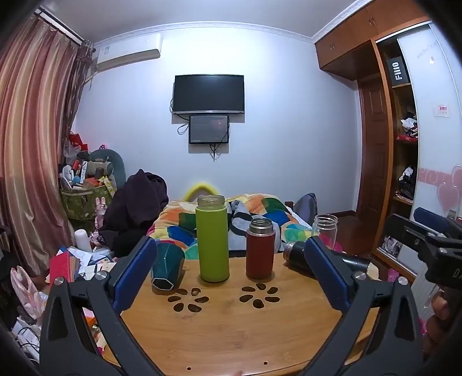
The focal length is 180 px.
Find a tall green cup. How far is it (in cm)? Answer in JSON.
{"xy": [210, 210], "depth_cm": 32.3}
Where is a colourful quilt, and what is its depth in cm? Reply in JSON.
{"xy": [175, 225], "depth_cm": 84.6}
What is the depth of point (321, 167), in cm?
205.1
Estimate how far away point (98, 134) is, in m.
1.595
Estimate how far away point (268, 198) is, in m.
1.116
